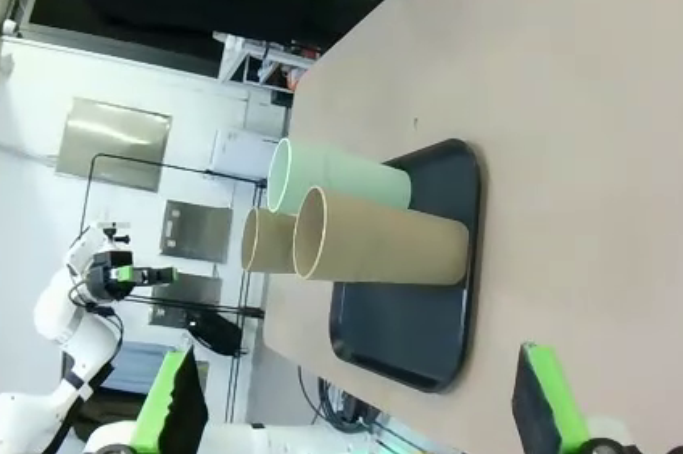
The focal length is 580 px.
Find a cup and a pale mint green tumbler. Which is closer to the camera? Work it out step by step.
Cup: at (348, 239), depth ≈ 49.7 cm
Pale mint green tumbler: at (302, 166), depth ≈ 62.5 cm
Comparison: 49.7 < 62.5
Closer to the camera: cup
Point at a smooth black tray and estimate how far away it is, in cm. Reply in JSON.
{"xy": [401, 332], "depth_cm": 65.9}
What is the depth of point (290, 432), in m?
1.016
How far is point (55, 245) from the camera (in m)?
3.949
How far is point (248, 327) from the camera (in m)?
4.415
